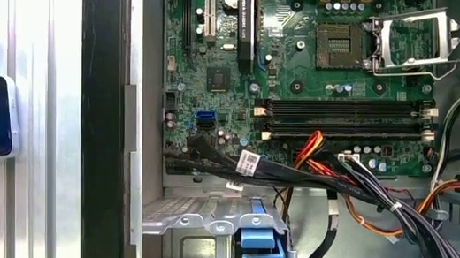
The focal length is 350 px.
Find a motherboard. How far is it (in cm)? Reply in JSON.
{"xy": [278, 30], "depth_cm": 31.9}
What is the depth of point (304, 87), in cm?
31.9
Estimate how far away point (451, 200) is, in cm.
28.4
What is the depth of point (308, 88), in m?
0.319
